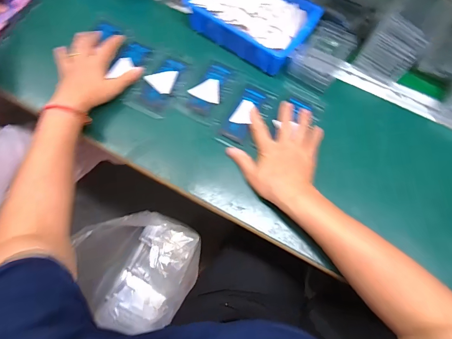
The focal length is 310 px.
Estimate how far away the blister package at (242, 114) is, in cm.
50.0
